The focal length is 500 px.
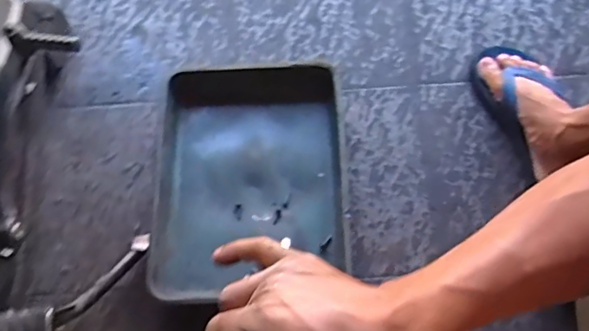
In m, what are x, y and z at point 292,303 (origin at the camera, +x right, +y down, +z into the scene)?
(-0.001, 0.082, 0.297)

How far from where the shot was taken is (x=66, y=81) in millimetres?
821

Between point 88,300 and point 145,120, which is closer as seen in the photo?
point 88,300

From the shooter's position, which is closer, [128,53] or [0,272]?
[0,272]

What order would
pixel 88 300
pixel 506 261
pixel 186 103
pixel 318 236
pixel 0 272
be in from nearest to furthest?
pixel 506 261 → pixel 0 272 → pixel 88 300 → pixel 318 236 → pixel 186 103

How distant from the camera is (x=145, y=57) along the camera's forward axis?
0.837 meters

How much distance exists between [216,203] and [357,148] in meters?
0.226

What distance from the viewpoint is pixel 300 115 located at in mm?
753

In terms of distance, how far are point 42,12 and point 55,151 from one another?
8.99 inches

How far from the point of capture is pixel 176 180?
2.427 ft

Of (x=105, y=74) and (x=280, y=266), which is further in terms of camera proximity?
(x=105, y=74)

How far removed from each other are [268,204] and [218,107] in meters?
0.176

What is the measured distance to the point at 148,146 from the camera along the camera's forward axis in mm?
765

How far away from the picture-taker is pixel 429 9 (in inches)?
32.67

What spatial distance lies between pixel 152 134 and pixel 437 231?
0.449 m

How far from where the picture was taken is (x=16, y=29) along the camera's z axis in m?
0.450

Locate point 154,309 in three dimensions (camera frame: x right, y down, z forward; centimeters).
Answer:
(-19.4, 20.0, 69.0)

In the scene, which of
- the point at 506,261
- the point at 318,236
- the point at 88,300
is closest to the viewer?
the point at 506,261

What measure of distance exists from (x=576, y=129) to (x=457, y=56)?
0.237 meters

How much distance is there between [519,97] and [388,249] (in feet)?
0.935

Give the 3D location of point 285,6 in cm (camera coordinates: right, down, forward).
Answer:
(-1.6, -27.2, 85.3)

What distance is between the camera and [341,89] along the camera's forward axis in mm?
787

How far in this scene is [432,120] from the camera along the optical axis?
2.518ft
